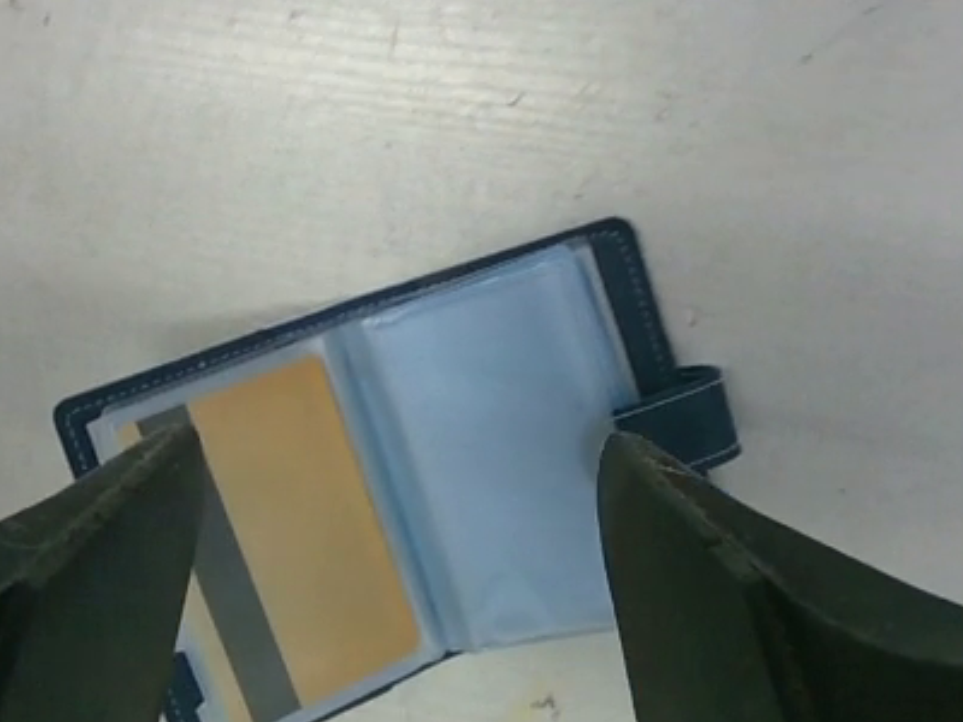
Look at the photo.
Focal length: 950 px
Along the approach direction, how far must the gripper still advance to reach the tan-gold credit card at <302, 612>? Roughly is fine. 2 cm
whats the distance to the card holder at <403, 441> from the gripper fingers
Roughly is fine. 10 cm
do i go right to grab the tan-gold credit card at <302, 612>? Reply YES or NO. NO
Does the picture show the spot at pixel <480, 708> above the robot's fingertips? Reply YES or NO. NO
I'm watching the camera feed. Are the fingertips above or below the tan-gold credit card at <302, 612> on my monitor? above
